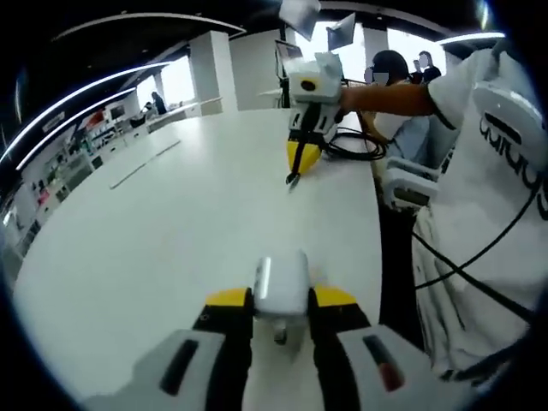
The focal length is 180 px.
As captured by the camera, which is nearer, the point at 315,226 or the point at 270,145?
the point at 315,226

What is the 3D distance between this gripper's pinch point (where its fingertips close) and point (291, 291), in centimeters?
2.9

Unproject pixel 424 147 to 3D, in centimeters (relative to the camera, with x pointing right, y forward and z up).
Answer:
(71.6, 62.9, 27.8)

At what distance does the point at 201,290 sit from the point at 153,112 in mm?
4142

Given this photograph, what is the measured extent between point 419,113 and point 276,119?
1.534ft

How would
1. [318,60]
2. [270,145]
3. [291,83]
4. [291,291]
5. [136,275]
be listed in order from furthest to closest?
[270,145] > [291,83] > [318,60] > [136,275] > [291,291]

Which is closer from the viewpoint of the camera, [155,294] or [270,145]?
[155,294]

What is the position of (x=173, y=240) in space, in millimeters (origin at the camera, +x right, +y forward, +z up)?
(-126, 189, -43)

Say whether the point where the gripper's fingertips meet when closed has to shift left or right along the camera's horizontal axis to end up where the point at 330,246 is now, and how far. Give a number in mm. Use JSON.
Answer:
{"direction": "right", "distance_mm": 54}

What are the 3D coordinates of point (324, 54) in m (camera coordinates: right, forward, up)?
(0.070, 0.194, 0.226)

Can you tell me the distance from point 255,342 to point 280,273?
0.059 m

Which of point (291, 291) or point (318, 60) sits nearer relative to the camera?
point (291, 291)

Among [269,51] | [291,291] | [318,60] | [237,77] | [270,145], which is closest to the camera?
[291,291]

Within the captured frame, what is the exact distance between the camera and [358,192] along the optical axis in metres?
0.228

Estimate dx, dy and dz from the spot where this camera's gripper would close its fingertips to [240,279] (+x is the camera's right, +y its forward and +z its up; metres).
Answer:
(-0.030, 0.024, -0.016)

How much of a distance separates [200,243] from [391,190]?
18.52 inches

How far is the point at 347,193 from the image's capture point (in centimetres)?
22.7

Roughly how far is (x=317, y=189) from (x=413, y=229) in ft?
0.832

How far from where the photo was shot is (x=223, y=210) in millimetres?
224

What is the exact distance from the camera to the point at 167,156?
43.7cm

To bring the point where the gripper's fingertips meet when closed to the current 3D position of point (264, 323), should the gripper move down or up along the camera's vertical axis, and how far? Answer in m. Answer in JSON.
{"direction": "down", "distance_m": 0.039}

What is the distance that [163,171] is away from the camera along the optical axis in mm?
351

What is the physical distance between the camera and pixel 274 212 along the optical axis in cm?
21.2

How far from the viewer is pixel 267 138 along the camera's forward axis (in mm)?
427

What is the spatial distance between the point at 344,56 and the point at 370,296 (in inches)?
186.67

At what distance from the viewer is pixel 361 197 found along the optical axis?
219mm

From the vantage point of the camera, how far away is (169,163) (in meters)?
0.388
